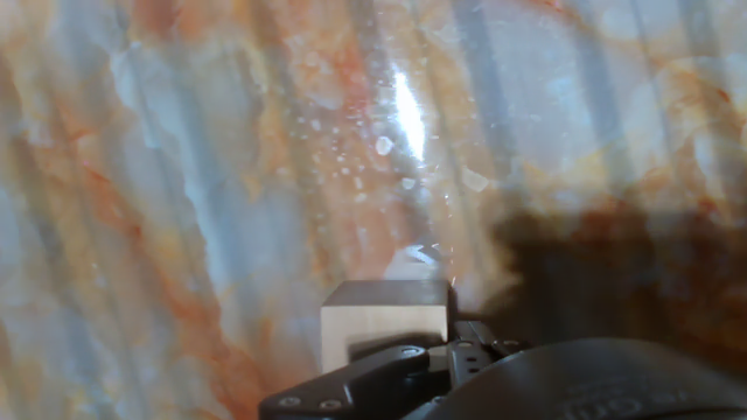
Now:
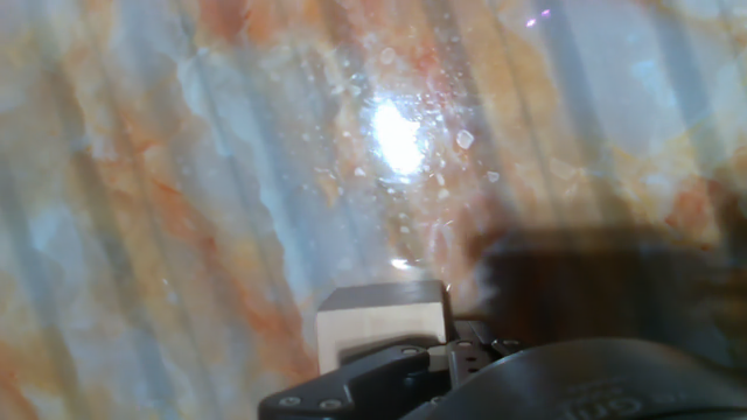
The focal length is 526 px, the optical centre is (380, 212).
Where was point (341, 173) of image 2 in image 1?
[263, 171]
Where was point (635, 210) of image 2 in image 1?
[542, 224]
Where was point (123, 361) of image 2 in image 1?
[53, 338]
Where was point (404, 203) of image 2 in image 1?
[322, 204]
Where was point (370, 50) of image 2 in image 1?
[295, 52]
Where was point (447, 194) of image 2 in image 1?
[364, 197]
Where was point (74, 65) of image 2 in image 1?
[14, 52]
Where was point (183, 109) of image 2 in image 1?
[115, 99]
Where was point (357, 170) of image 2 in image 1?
[279, 169]
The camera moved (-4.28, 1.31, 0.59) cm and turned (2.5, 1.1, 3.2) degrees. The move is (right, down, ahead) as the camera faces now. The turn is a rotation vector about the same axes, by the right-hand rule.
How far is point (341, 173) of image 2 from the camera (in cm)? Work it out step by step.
Match in image 1: (263, 171)
Lens distortion: small
Without the rotation = (263, 171) rotated by (-2.5, -1.1, -3.2) degrees = (251, 201)
Disparity in x = 251 - 341 = -90 px
Pixels from centre = 251 - 380 = -129 px
Depth = (focal length · move right - pixels from centre · move ahead) / disparity = (526 · (-4.28) - (-129) · 0.59) / (-90) = (-2251.28 - (-76.11)) / (-90) = -2175.17 / (-90) = 24.2 cm
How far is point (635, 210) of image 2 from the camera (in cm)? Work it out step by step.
Match in image 1: (542, 224)
Lens distortion: small
Without the rotation = (542, 224) rotated by (-2.5, -1.1, -3.2) degrees = (532, 238)
Disparity in x = 532 - 635 = -103 px
Pixels from centre = 532 - 380 = 152 px
Depth = (focal length · move right - pixels from centre · move ahead) / disparity = (526 · (-4.28) - 152 · 0.59) / (-103) = (-2251.28 - 89.68) / (-103) = -2340.96 / (-103) = 22.7 cm
